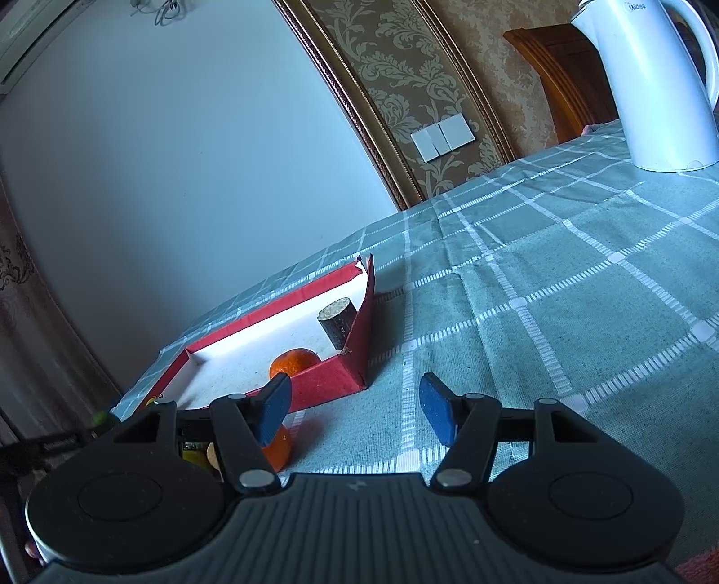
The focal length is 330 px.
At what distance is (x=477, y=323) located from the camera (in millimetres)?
231

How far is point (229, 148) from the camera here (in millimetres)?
847

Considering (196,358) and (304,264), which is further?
(304,264)

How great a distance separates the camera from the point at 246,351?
41.4 centimetres

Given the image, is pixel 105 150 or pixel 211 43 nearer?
pixel 211 43

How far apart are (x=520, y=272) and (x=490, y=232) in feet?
0.375

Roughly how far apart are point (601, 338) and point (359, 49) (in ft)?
3.003

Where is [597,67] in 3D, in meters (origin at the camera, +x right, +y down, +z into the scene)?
(0.829, -0.801, 0.713)

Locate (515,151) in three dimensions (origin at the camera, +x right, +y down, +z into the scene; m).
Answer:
(0.499, -0.470, 0.899)

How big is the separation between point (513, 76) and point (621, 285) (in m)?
1.022

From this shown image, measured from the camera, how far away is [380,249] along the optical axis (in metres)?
0.517

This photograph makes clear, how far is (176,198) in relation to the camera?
877 millimetres

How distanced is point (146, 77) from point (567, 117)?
131.9cm

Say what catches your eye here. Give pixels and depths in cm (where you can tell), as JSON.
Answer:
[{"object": "box", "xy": [333, 382], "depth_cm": 23.1}, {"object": "orange", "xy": [279, 449], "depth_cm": 19.2}, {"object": "stub", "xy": [338, 322], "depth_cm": 28.4}, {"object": "green checked cloth", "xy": [562, 292], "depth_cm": 20.4}, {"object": "white kettle", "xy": [652, 86]}]

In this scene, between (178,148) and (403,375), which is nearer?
(403,375)

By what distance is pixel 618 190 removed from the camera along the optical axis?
272mm

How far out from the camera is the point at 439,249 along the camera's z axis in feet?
1.276

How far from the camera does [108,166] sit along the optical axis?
2.659ft
